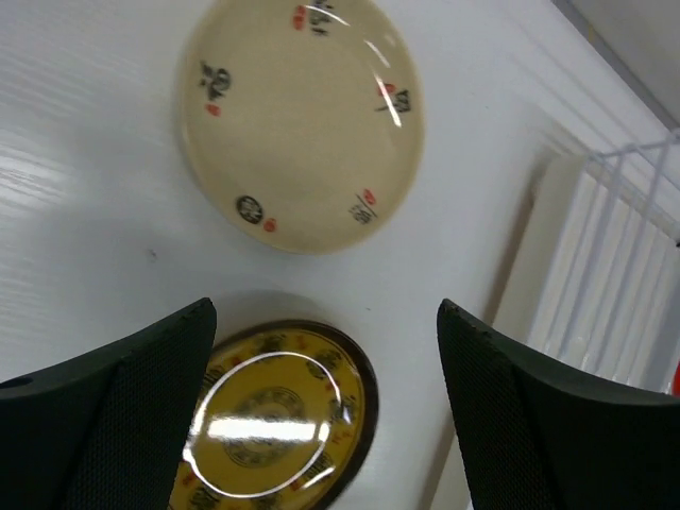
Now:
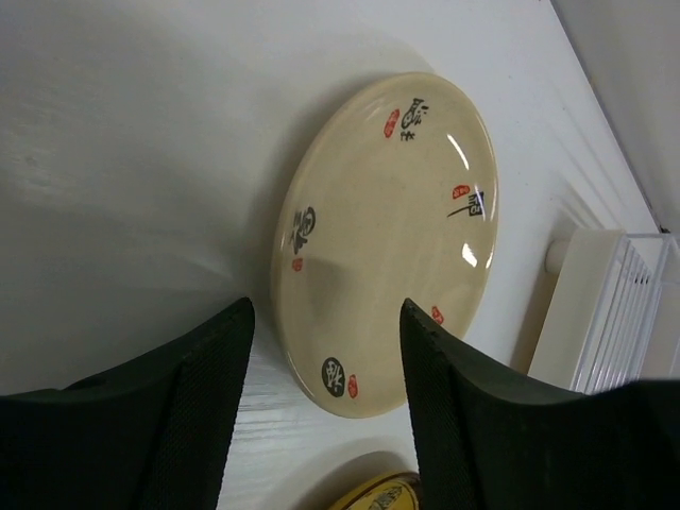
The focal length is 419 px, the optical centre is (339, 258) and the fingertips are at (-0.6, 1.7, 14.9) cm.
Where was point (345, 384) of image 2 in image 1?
[262, 220]
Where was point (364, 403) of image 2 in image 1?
[281, 240]
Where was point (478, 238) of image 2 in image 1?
[407, 131]
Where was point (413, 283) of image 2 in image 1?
[341, 159]
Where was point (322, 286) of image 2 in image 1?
[243, 137]
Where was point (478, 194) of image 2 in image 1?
[404, 93]
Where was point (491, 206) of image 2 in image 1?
[419, 104]
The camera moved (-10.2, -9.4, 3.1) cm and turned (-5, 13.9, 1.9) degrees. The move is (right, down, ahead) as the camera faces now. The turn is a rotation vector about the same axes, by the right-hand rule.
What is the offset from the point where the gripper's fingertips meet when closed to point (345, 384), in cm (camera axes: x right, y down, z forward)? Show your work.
Same point in image 1: (262, 220)
Lens distortion: small
Corrected for the turn = (262, 220) rotated by (5, -13.9, -1.9) degrees = (146, 183)
Shift in y = 183 - 384 = -201 px
Pixels from centre = 183 - 258 = -75 px
Depth = (focal length * move down - pixels from centre * move ahead) / shift = (419 * (-9.4) - (-75) * 3.1) / (-201) = (-3938.6 - (-232.5)) / (-201) = -3706.1 / (-201) = 18.4 cm
Right of the camera = (x - centre x) * depth / focal length = (345 - 339) * 18.4 / 419 = 0.3 cm
Down from the camera = (y - centre y) * depth / focal length = (384 - 258) * 18.4 / 419 = 5.5 cm
From the fingertips = (right, down, depth) - fingertips = (0.3, 5.5, 18.4) - (-0.6, 1.7, 14.9) = (0.9, 3.8, 3.5) cm
Is that point where the fingertips would close? no
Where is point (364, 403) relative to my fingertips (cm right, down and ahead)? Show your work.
Same point in image 1: (281, 240)
Lens distortion: small
Corrected for the turn = (281, 240) rotated by (5, -13.9, -1.9) degrees = (169, 204)
Shift in y = 204 - 403 = -199 px
Pixels from centre = 204 - 258 = -54 px
Depth = (focal length * move down - pixels from centre * move ahead) / shift = (419 * (-9.4) - (-54) * 3.1) / (-199) = (-3938.6 - (-167.4)) / (-199) = -3771.2 / (-199) = 19.0 cm
Right of the camera = (x - centre x) * depth / focal length = (364 - 339) * 19.0 / 419 = 1.1 cm
Down from the camera = (y - centre y) * depth / focal length = (403 - 258) * 19.0 / 419 = 6.6 cm
From the fingertips = (right, down, depth) - fingertips = (1.1, 6.6, 19.0) - (-0.6, 1.7, 14.9) = (1.7, 4.9, 4.1) cm
Is that point where the fingertips would close? no
